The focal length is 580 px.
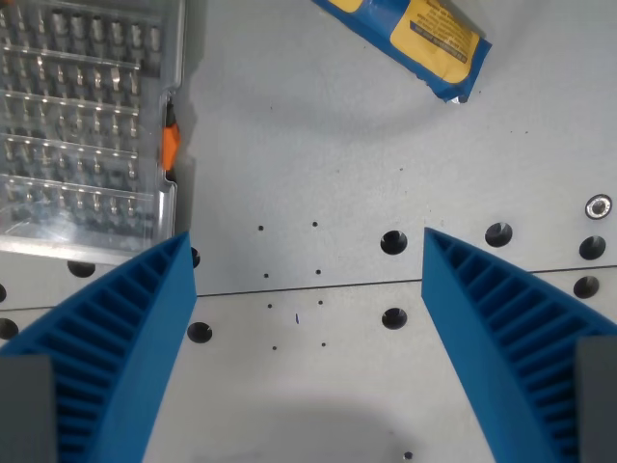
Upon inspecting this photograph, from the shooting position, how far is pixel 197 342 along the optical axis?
0.424 meters

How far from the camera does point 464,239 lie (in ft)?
1.287

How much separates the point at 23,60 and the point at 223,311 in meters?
0.199

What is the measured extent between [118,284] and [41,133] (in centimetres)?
24.8

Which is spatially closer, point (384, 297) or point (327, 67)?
point (327, 67)

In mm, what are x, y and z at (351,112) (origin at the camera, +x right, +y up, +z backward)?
(24, 76, -355)

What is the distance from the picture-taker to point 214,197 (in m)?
0.378

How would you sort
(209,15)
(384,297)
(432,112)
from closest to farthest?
(209,15), (432,112), (384,297)

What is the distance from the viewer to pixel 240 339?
0.423m

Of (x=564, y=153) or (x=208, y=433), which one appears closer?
(x=564, y=153)

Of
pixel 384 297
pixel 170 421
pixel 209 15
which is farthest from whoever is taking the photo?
pixel 170 421

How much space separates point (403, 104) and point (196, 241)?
0.161 metres

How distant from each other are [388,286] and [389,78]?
142 mm

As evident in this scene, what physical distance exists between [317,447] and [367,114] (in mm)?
268

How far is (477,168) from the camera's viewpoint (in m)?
0.371

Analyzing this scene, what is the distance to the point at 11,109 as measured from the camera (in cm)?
33.2

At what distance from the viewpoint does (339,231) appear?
0.389 m

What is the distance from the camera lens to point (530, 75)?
1.141ft

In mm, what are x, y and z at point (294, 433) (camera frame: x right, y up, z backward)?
(-13, -154, -461)

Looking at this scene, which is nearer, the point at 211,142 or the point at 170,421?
the point at 211,142

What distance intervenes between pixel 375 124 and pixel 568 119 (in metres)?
0.117

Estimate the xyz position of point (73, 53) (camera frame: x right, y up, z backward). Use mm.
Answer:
(-130, 101, -321)

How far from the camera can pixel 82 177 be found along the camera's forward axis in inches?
13.79
